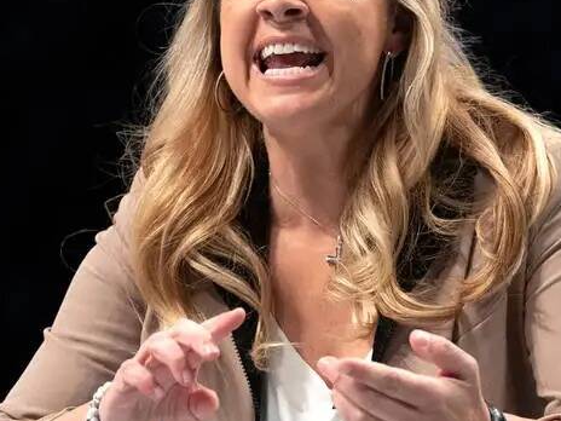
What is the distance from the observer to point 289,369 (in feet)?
11.6

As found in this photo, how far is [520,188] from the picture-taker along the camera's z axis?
3.52 meters

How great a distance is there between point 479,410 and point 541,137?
0.68 m

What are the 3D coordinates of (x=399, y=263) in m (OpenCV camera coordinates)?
(0.11, 0.05, 3.54)

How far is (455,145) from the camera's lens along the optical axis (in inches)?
146

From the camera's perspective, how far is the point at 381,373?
9.32 ft

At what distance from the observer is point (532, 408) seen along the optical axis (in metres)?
3.54

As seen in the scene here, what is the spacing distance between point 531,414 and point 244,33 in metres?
0.44

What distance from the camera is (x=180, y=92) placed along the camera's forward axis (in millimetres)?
3853

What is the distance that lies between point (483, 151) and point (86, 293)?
0.39m

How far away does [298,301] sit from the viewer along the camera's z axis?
12.0 ft

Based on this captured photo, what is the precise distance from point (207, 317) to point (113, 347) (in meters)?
0.12

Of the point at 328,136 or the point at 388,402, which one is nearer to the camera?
the point at 388,402

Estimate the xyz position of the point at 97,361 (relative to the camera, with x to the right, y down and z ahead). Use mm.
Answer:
(-170, 140, 3620)

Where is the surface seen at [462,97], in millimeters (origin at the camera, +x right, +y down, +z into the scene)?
(178, -110, 3794)

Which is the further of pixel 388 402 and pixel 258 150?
pixel 258 150

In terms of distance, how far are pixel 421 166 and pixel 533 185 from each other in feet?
0.50

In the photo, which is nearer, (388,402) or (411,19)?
(388,402)

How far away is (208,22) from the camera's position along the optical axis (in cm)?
386

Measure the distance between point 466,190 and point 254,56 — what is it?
234 mm

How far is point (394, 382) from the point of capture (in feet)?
9.35
